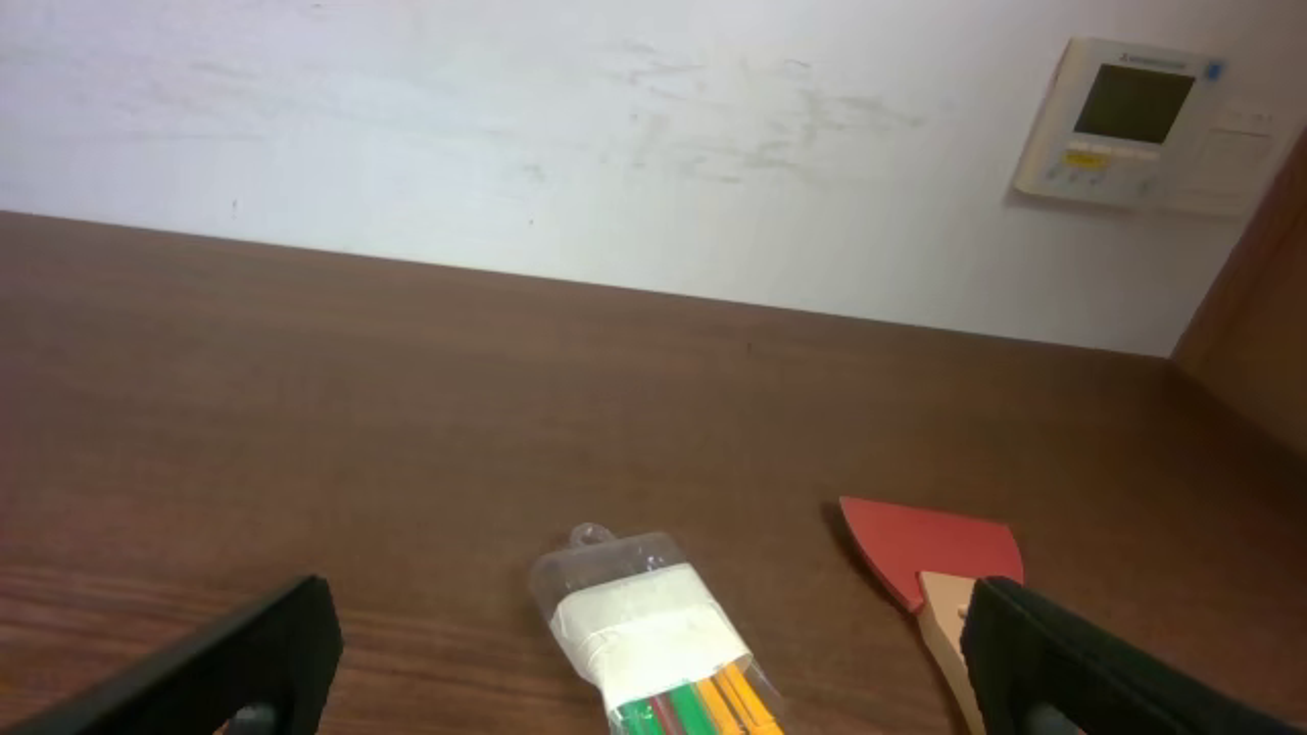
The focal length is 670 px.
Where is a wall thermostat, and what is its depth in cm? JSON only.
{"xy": [1132, 101], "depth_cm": 54.1}
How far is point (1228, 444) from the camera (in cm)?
53.0
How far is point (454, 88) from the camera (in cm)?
54.6
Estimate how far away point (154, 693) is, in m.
0.06
